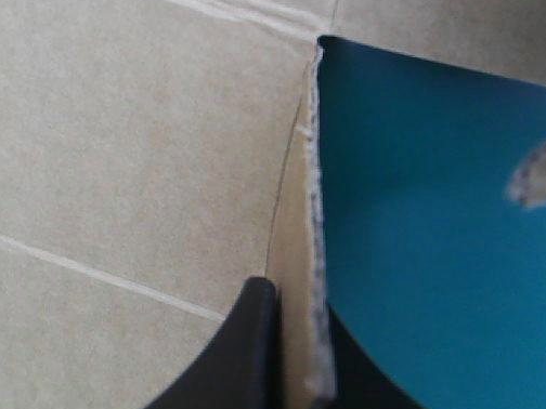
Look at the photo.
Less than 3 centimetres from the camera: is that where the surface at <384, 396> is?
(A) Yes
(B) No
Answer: (B) No
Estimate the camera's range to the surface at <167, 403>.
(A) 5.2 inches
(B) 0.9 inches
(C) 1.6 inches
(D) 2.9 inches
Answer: (D) 2.9 inches
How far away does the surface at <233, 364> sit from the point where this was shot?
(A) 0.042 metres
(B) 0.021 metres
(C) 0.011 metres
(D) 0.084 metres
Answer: (D) 0.084 metres
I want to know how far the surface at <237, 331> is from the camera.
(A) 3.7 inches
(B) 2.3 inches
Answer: (A) 3.7 inches
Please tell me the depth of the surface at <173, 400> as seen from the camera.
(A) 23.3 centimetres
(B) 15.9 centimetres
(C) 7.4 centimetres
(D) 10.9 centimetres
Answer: (C) 7.4 centimetres
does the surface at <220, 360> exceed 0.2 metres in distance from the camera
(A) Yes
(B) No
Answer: (B) No
